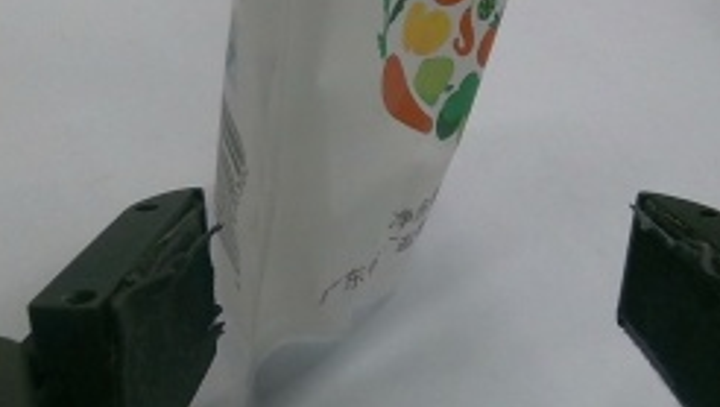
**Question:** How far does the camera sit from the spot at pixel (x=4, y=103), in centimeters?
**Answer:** 16.7 cm

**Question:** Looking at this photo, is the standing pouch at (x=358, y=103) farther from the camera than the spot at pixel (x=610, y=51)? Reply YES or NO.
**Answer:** NO

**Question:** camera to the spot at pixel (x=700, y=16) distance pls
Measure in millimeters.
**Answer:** 304 mm

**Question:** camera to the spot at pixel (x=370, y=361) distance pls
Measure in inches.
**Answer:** 5.4 in

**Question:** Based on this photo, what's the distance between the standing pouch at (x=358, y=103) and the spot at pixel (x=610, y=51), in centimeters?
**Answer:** 19.5 cm

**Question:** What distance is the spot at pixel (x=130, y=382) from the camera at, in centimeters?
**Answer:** 7.3 cm

